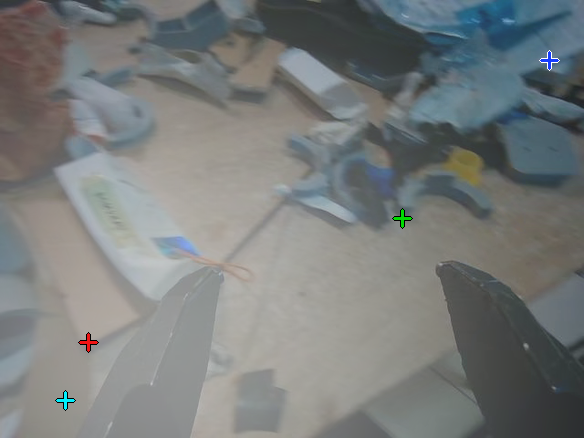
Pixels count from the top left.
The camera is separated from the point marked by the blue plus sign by 0.400 m.
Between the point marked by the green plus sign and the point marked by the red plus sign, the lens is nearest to the point marked by the red plus sign.
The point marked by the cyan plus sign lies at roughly 0.173 m from the camera.
